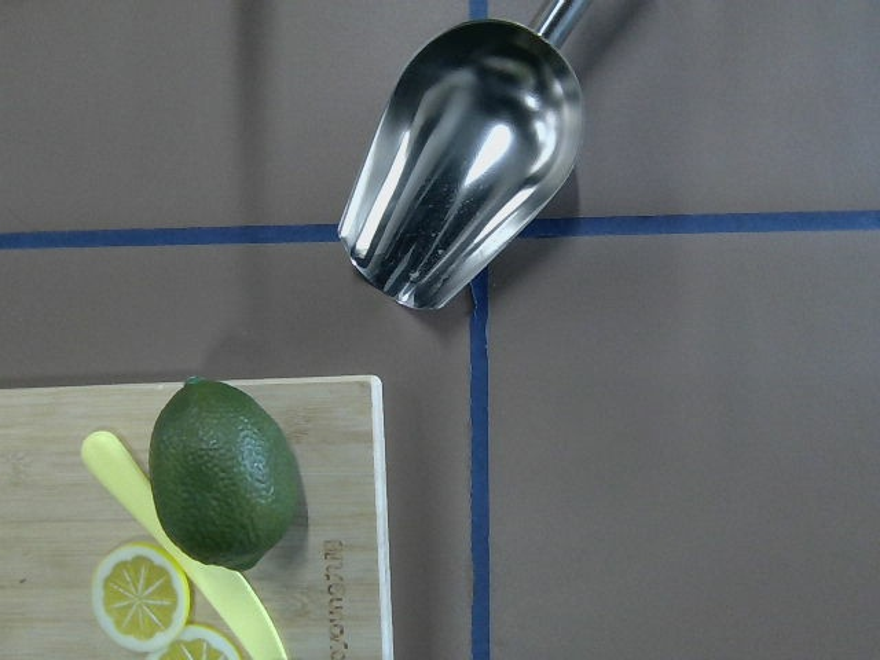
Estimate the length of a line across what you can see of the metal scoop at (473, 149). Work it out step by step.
Actual size ~ 14.9 cm
Endpoints: (411, 307), (523, 26)
Apparent size = sqrt((523 - 411)**2 + (307 - 26)**2) = 302 px
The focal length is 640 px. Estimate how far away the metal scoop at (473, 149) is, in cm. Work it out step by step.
Distance = focal length * actual size / apparent size = 640 * 14.9 / 302 = 31.6 cm
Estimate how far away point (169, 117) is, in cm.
37.1
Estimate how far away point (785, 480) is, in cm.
33.3
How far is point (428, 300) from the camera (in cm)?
33.9
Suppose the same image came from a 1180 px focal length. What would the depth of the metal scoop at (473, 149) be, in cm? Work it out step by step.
Distance = focal length * actual size / apparent size = 1180 * 14.9 / 302 = 58.2 cm
